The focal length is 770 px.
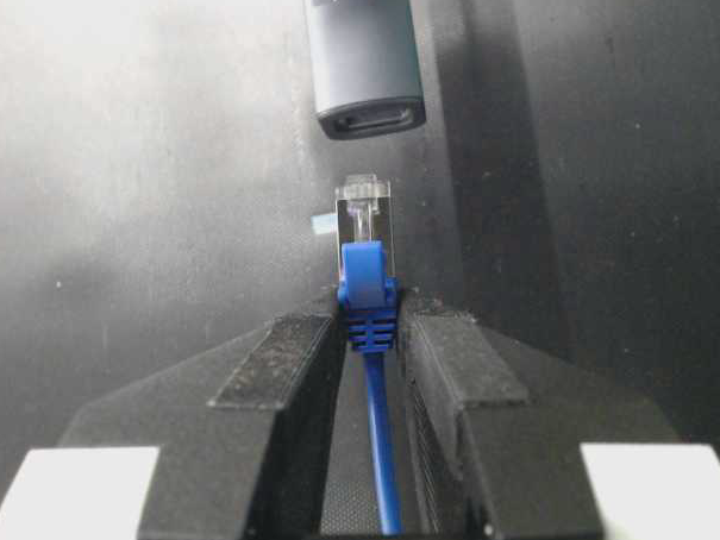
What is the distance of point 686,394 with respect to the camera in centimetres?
20.9

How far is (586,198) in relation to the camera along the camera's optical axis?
0.225 m

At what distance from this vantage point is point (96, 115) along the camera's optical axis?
25.7cm

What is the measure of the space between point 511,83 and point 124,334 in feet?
0.462

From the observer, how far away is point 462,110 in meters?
0.237

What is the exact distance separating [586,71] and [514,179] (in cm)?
4.0

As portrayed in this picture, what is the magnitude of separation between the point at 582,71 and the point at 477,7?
0.039 m

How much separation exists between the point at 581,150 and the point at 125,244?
14.2 centimetres

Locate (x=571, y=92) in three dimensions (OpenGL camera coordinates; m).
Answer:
(0.064, 0.053, -0.233)

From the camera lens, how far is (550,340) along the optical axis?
21.7 centimetres

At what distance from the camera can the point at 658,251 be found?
219 millimetres

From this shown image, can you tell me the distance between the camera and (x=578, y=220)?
22.4cm

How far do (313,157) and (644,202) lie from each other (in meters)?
0.099

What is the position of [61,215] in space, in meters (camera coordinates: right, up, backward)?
(-0.096, 0.017, -0.250)

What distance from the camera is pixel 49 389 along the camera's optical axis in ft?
0.773

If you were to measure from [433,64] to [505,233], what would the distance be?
59 mm

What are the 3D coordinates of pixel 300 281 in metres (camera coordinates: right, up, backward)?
(-0.018, -0.003, -0.232)

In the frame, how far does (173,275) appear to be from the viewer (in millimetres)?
239
